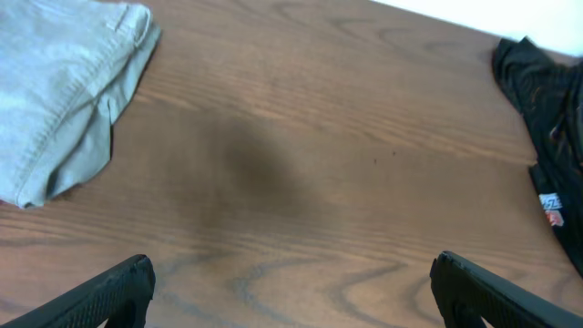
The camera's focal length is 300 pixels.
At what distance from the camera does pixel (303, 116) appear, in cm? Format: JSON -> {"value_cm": 43.5}
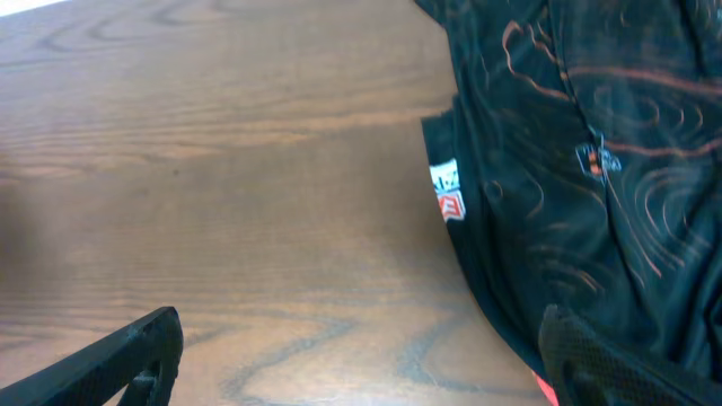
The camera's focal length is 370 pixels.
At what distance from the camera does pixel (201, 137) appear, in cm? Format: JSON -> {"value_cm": 39.8}
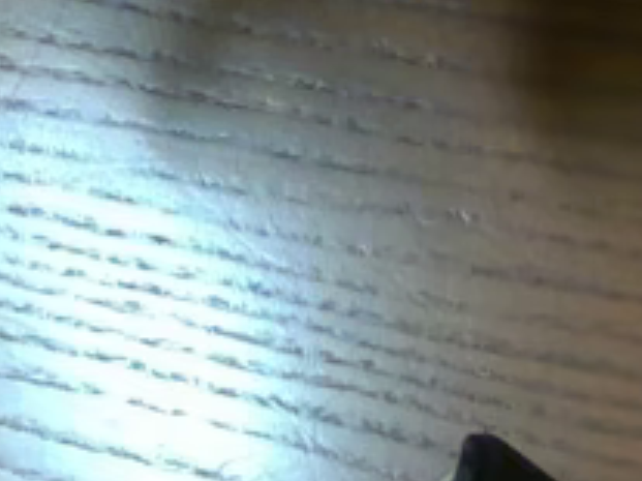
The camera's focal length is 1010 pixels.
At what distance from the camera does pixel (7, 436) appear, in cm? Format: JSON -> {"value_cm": 15.2}
